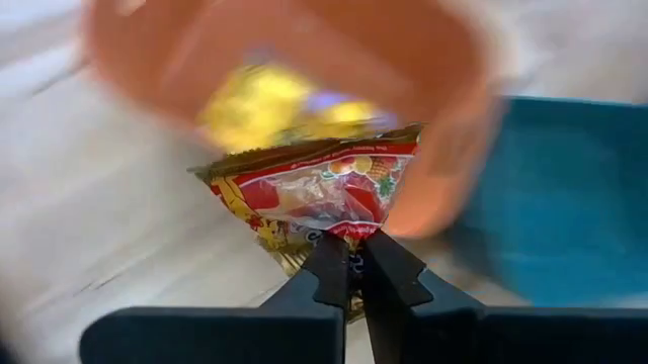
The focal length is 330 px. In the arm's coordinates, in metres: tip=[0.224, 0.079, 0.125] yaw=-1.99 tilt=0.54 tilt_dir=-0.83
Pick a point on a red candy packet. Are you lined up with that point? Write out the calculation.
Red candy packet: at (334, 187)
Where the gripper would land: (297, 237)
Offset right in the image ≈ -0.011 m (measured parallel to the ground, though from here the point appears right of the landing spot)
Offset up in the image ≈ 0.016 m
Image right, in the arm's axes = (cos(yaw), sin(yaw)) = (cos(-1.99), sin(-1.99)) = (-0.407, -0.913)
Image up, in the arm's axes = (-sin(yaw), cos(yaw)) = (0.913, -0.407)
Move = offset right × image right + offset up × image up = -0.011 × (-0.407, -0.913) + 0.016 × (0.913, -0.407) = (0.019, 0.004) m
New position = tip + move = (0.224, 0.079) + (0.019, 0.004) = (0.243, 0.083) m
Length of the move = √(0.019² + 0.004²) = 0.019 m
Lined up (within 0.02 m)? 0.019 < 0.02, so yes
